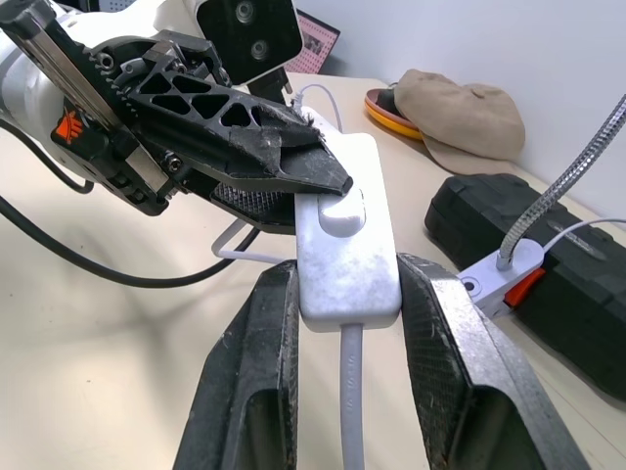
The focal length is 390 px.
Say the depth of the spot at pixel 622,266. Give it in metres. 0.325
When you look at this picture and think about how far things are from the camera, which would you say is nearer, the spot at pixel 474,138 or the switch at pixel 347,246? switch at pixel 347,246
